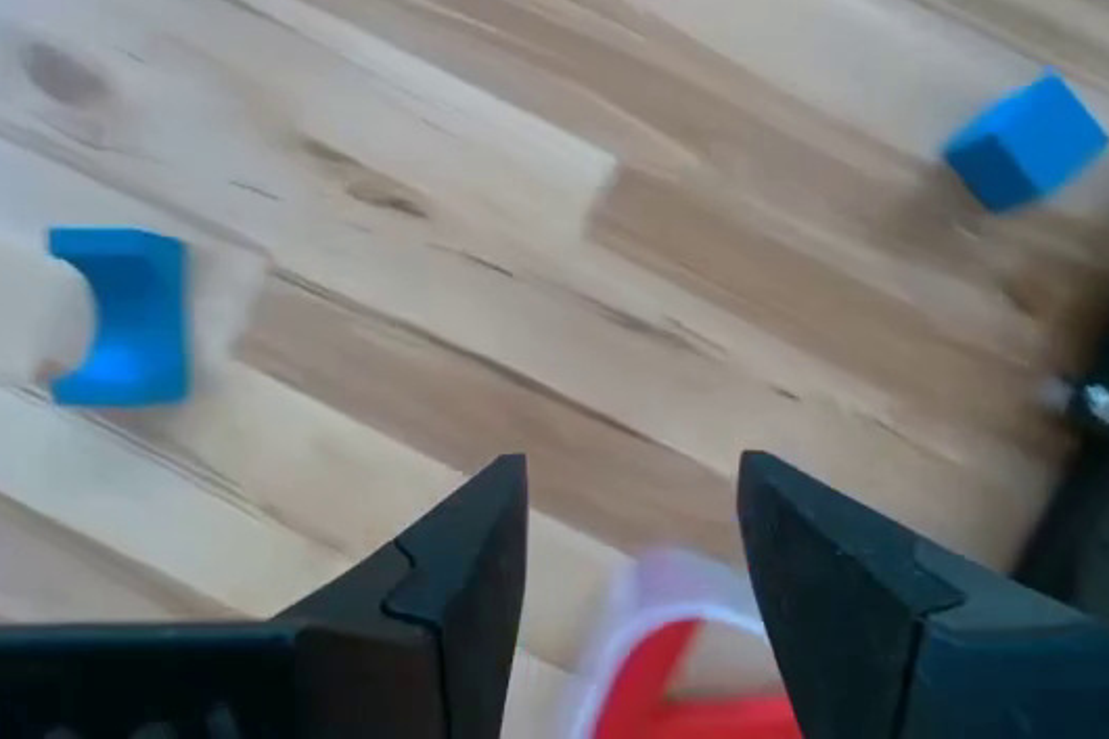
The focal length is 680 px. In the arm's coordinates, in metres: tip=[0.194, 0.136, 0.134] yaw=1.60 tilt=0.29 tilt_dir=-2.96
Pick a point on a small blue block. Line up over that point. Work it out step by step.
Small blue block: at (1034, 141)
Going straight down, the gripper lands at: (620, 385)
Offset right in the image ~ 0.137 m
Offset up in the image ~ 0.084 m
Image right, in the arm's axes = (cos(yaw), sin(yaw)) = (cos(1.60), sin(1.60)) = (-0.029, 1.000)
Image up, in the arm's axes = (-sin(yaw), cos(yaw)) = (-1.000, -0.029)
Move = offset right * image right + offset up * image up = 0.137 * (-0.029, 1.000) + 0.084 * (-1.000, -0.029) = (-0.088, 0.135) m
Goal = tip + move = (0.194, 0.136) + (-0.088, 0.135) = (0.106, 0.271) m
Length of the move = sqrt((-0.088)**2 + 0.135**2) = 0.161 m
Already lined up (within 0.02 m)? 0.161 >= 0.02, so no
